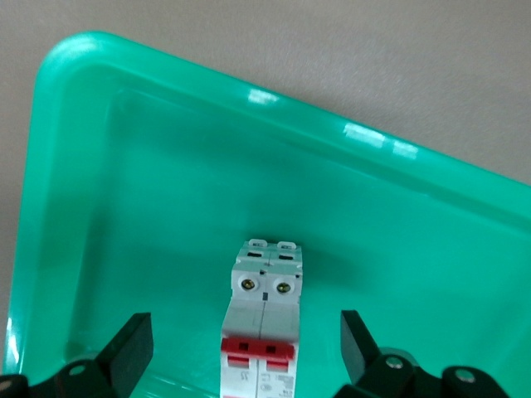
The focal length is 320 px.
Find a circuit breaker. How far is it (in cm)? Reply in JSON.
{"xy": [261, 332], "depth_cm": 14.0}
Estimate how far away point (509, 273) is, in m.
0.188
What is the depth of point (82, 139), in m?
0.179
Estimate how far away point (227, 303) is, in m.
0.214
